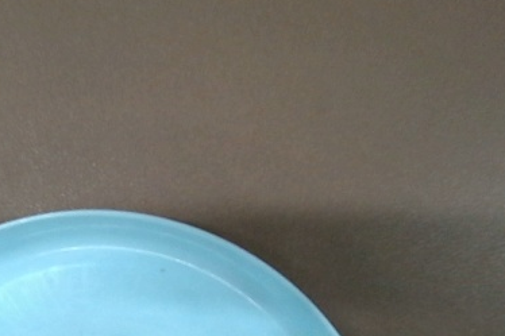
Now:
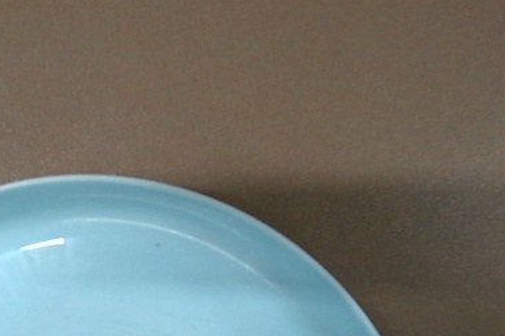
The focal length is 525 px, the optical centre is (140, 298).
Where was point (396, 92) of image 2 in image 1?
[373, 145]
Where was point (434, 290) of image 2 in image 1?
[403, 318]
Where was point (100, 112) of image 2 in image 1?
[115, 154]
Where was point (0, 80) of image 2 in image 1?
[29, 123]
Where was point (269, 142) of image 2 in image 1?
[262, 184]
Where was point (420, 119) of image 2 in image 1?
[393, 169]
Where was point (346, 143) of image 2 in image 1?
[329, 188]
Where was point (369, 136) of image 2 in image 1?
[349, 182]
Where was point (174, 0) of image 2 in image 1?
[183, 60]
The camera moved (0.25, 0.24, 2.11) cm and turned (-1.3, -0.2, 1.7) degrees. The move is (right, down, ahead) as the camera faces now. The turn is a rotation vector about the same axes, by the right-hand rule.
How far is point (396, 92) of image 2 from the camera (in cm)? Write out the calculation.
In image 1: (373, 145)
Lens distortion: small
With the camera's turn undone = (373, 145) rotated by (1.3, 0.2, -1.7) degrees = (372, 125)
Disparity in y = 125 - 92 = 33 px
Pixels from centre = 125 - 298 = -173 px
Depth = (focal length * move down - pixels from centre * move ahead) / disparity = (525 * 0.24 - (-173) * 2.11) / 33 = (126 - (-365.03)) / 33 = 491.03 / 33 = 14.9 cm
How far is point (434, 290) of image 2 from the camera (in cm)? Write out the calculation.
In image 1: (403, 318)
Lens distortion: small
With the camera's turn undone = (403, 318) rotated by (1.3, 0.2, -1.7) degrees = (405, 298)
Disparity in x = 405 - 434 = -29 px
Pixels from centre = 405 - 140 = 265 px
Depth = (focal length * move right - pixels from centre * move ahead) / disparity = (525 * 0.25 - 265 * 2.11) / (-29) = (131.25 - 559.15) / (-29) = -427.9 / (-29) = 14.8 cm
